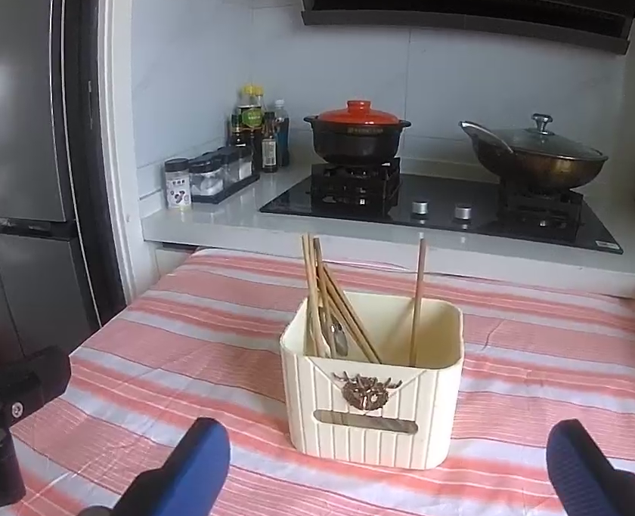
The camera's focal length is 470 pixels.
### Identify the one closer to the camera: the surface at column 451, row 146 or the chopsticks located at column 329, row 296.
The chopsticks located at column 329, row 296

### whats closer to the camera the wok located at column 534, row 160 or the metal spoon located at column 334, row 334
The metal spoon

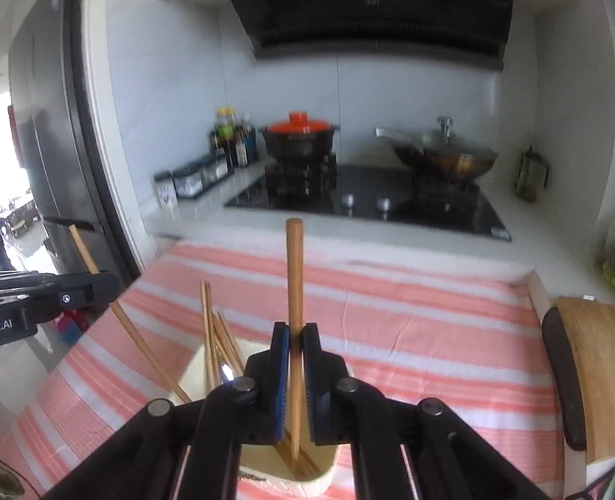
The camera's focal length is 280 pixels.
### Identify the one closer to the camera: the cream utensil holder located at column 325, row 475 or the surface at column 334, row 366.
The surface at column 334, row 366

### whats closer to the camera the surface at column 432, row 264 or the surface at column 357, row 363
The surface at column 357, row 363

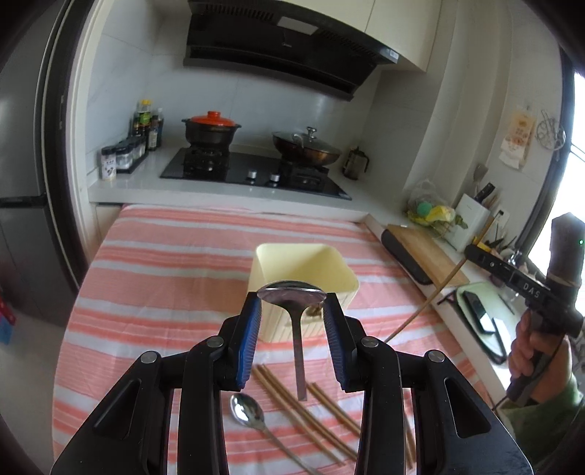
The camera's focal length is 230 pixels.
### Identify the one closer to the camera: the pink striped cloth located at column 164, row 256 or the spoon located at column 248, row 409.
The spoon

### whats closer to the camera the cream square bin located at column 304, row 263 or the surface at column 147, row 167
The cream square bin located at column 304, row 263

